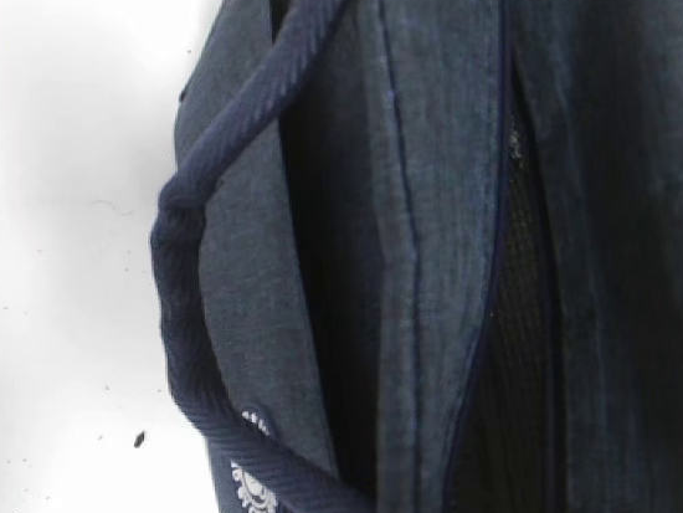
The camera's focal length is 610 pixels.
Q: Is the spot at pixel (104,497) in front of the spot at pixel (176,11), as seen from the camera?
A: yes
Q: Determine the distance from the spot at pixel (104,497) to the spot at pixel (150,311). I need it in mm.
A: The segment joining the spot at pixel (104,497) and the spot at pixel (150,311) has a length of 93 millimeters.
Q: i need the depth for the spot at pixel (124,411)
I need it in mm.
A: The spot at pixel (124,411) lies at roughly 318 millimeters from the camera.
